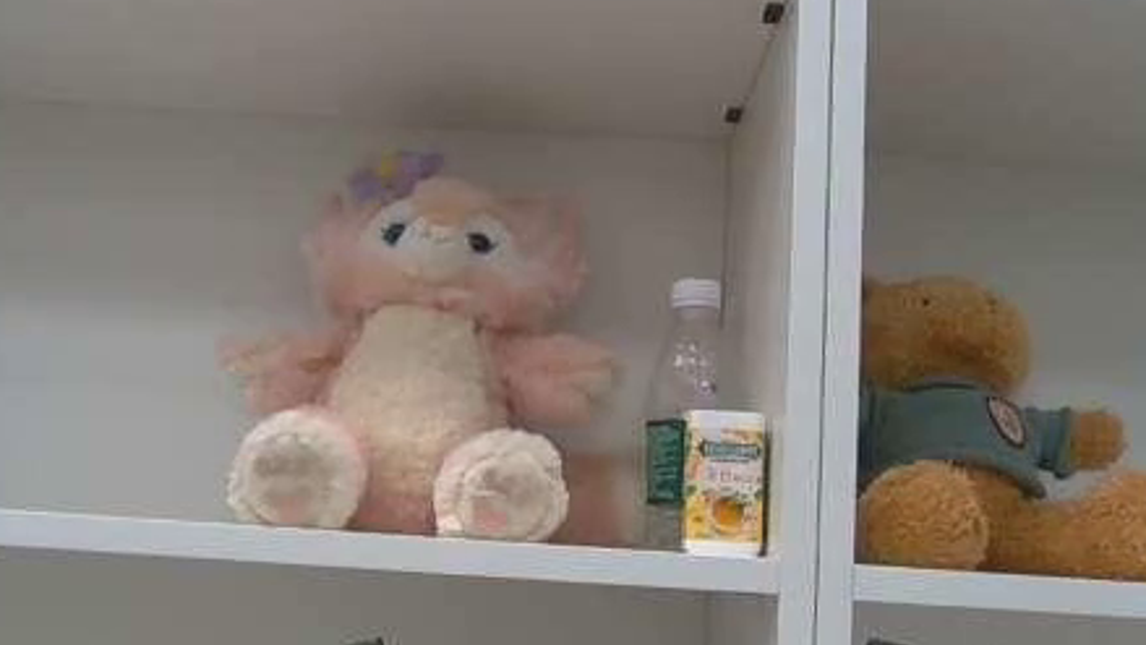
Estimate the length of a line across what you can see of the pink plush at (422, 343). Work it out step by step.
Physical size ≈ 20.8 cm
Endpoints: (284, 335), (612, 356)
Apparent size = √((612 − 284)² + (356 − 335)²) = 329 px
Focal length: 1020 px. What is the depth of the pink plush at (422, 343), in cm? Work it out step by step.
Distance from the camera = focal length × physical size / apparent size = 1020 × 20.8 / 329 = 64.5 cm
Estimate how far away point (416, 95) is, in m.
0.743
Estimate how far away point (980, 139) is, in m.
0.762
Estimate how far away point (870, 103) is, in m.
0.718
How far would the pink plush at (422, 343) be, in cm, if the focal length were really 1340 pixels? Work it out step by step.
Distance from the camera = focal length × physical size / apparent size = 1340 × 20.8 / 329 = 84.7 cm
